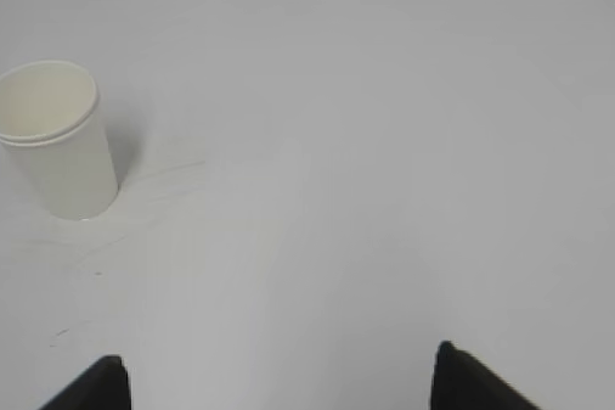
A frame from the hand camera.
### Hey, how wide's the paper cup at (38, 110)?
roughly 6.2 centimetres

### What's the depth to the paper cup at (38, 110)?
roughly 40.6 centimetres

